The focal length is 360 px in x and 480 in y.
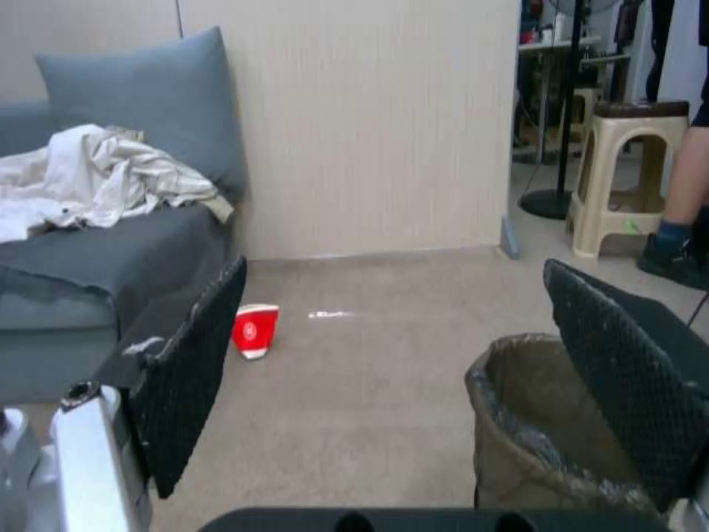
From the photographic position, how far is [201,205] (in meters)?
1.222

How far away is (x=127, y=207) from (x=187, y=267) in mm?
251

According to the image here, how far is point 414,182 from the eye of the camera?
1.531 m

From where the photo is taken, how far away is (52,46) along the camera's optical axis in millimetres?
1361

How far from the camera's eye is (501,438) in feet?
1.357

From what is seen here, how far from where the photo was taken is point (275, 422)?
82.5 centimetres

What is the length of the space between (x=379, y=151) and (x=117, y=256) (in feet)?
3.235

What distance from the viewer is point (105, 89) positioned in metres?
1.238

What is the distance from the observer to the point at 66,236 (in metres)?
0.959

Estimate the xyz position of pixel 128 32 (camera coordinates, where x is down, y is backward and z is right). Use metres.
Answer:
(-0.676, -1.356, -0.857)

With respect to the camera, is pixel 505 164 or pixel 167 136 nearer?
pixel 167 136

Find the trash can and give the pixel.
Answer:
[532,430]

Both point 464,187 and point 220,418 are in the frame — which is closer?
point 220,418

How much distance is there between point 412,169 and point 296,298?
63.4cm

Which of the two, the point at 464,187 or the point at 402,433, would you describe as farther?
the point at 464,187

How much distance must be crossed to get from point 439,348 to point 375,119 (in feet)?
2.523

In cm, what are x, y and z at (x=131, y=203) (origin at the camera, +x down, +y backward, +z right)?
(-15.6, -112.5, -69.7)

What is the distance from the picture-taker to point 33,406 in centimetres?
89.7
